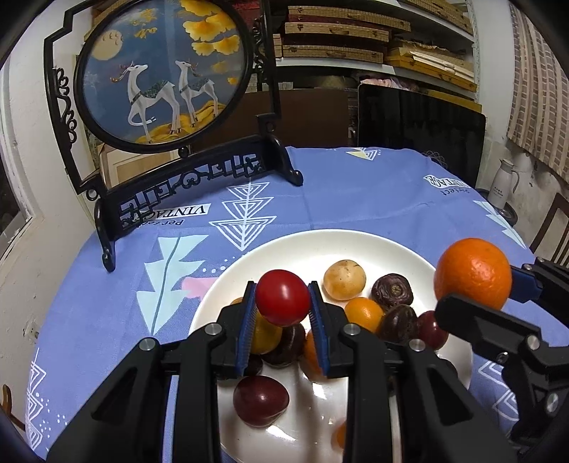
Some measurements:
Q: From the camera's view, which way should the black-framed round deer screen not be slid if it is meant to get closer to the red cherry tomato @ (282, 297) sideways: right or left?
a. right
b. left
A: b. left
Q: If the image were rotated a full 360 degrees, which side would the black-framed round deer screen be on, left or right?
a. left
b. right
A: a. left
